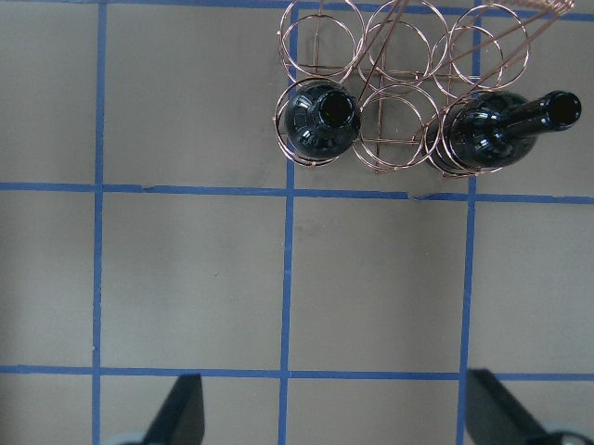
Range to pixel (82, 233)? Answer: ~54.8 cm
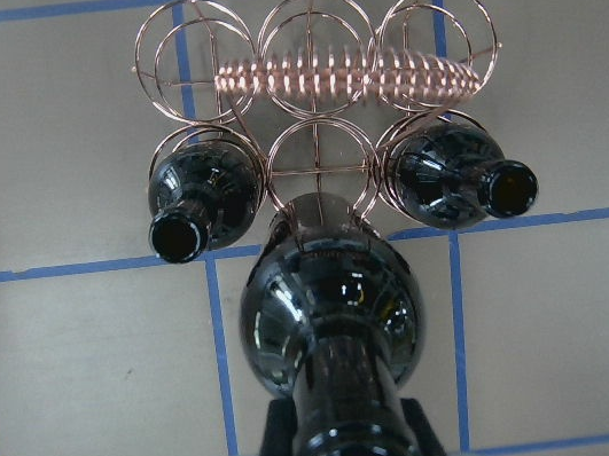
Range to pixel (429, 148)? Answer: ~35.9 cm
